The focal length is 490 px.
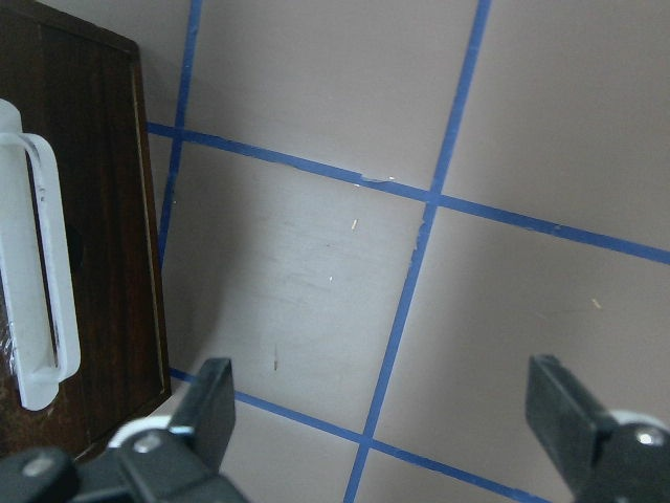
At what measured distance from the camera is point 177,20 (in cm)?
42.2

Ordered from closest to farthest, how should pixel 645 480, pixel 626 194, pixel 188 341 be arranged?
pixel 645 480 → pixel 626 194 → pixel 188 341

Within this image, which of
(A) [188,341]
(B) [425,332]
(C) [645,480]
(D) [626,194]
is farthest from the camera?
(A) [188,341]

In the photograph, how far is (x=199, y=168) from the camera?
1.449 feet

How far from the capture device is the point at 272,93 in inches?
16.38

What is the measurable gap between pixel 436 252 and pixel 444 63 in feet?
0.49

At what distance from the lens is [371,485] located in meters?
0.46

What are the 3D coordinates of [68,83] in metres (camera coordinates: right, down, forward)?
(-0.201, -0.121, 0.356)

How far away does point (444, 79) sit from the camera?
15.13 inches

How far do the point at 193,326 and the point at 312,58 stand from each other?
270 mm

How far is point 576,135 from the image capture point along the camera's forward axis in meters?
0.37

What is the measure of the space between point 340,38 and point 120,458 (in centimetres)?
37.1

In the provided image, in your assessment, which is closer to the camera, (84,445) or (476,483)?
(84,445)

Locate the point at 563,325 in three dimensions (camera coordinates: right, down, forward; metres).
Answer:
(0.179, 0.061, 0.397)

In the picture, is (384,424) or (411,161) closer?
(411,161)

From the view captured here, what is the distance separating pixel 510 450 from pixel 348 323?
0.586 ft

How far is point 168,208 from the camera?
45.5 centimetres

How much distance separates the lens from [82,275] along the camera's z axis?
0.37 metres

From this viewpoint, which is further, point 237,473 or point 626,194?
point 237,473

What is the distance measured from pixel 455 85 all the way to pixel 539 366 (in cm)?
30.1

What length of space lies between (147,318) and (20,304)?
0.14m

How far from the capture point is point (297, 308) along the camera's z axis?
0.45m

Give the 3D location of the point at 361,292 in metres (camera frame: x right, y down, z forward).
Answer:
(0.016, 0.038, 0.431)
